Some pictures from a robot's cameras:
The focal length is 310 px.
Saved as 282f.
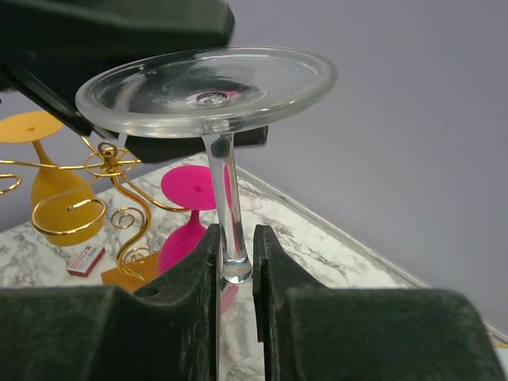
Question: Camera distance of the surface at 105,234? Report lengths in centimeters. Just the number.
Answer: 69.1

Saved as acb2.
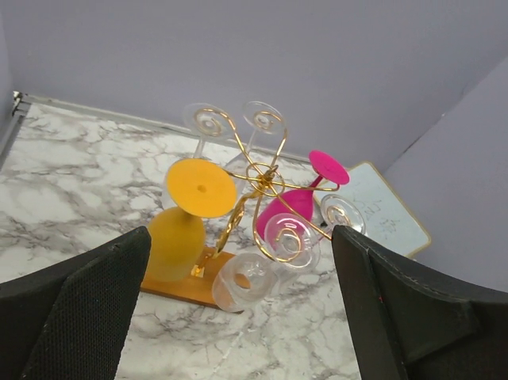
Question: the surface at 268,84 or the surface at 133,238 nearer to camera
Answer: surface at 133,238

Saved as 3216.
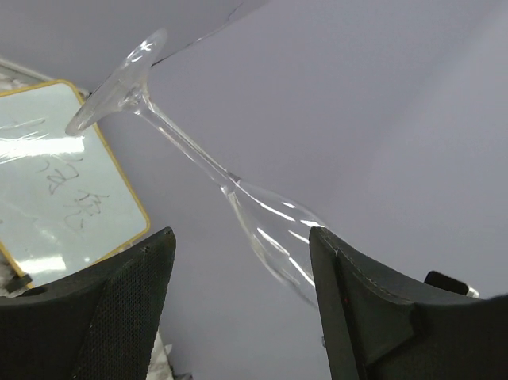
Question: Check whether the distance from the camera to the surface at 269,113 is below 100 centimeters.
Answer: yes

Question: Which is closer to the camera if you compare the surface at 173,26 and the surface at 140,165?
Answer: surface at 173,26

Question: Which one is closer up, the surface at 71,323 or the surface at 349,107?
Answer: surface at 71,323

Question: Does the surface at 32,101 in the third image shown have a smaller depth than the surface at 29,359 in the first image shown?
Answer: no

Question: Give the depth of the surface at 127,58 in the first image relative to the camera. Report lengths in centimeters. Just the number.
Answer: 10.5

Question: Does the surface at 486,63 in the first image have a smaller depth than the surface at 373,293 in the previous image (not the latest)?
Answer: no

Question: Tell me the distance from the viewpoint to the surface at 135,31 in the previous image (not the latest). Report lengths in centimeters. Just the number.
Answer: 67.1

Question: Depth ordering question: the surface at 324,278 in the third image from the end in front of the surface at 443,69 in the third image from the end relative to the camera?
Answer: no

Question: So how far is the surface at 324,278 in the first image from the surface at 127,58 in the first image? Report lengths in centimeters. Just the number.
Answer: 61.7

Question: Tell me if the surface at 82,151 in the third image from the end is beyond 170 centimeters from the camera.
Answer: no

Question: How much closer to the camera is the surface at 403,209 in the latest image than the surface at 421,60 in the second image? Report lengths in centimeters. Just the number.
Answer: 23.7

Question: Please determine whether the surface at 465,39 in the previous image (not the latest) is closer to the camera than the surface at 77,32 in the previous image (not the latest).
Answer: no

